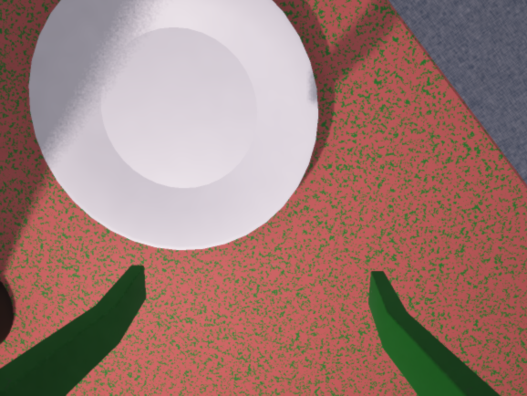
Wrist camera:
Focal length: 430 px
What's the move from fingertips to the plate at (x=173, y=101), per gripper axis? Round it. Say it as you would aloud. Answer: seven centimetres left; six centimetres up; fourteen centimetres forward
How far is the fingertip position from point (x=78, y=154)? Round it. Say it as you would aloud. Answer: nineteen centimetres
Per the end effector's camera, does it need to go up or down to point at point (x=144, y=319)? Answer: down
Give the distance from the end effector fingertips to point (x=335, y=182). Round it. Say it as you would aloud. Answer: fourteen centimetres
Is point (x=144, y=319) located on the left relative to the gripper in this image? Return a boolean. Answer: true
Compute the distance along the gripper's forward axis from the finger tips to point (x=144, y=319). Round it. Say it as you would aloud. Answer: fourteen centimetres
